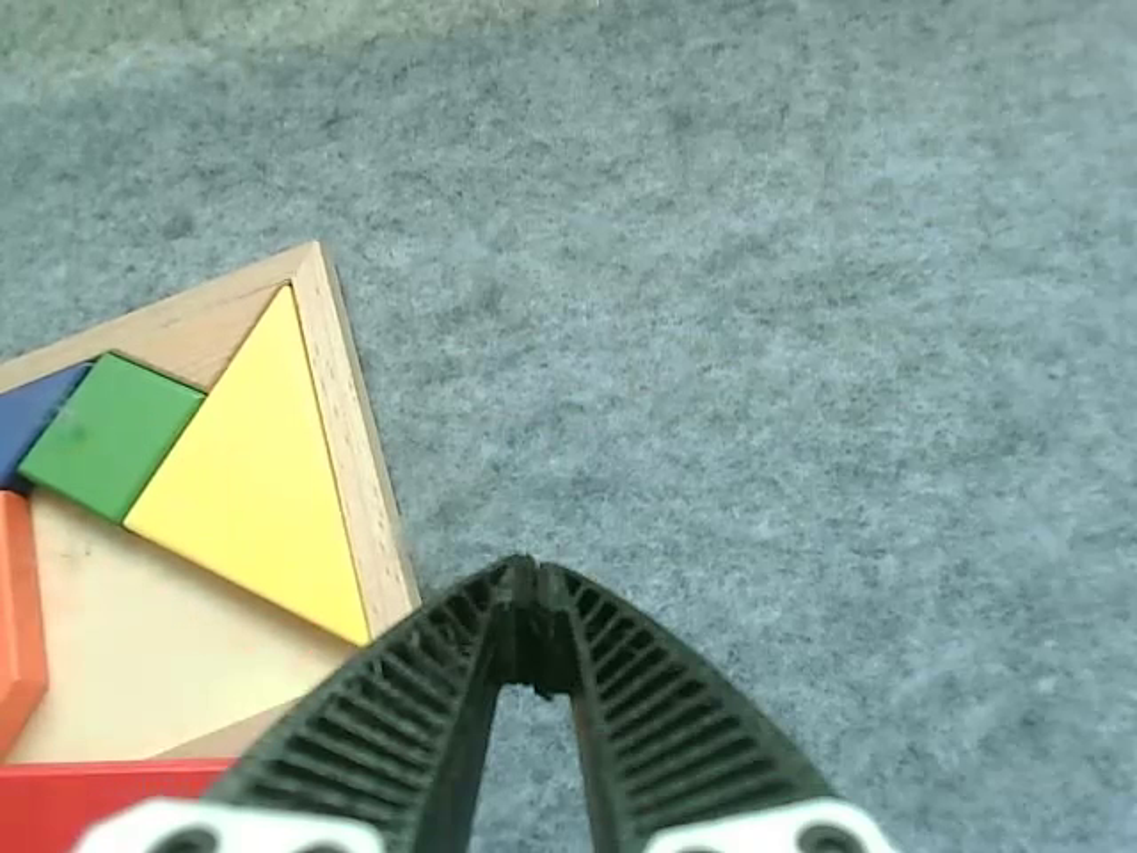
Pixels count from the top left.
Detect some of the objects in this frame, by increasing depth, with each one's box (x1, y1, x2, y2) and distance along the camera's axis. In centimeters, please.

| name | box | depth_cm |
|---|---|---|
| orange block | [0, 492, 48, 759] | 16.9 |
| wooden puzzle tray | [0, 243, 419, 762] | 17.6 |
| yellow triangle block | [124, 286, 370, 645] | 17.7 |
| green block | [18, 354, 204, 522] | 18.9 |
| blue block | [0, 363, 91, 494] | 19.6 |

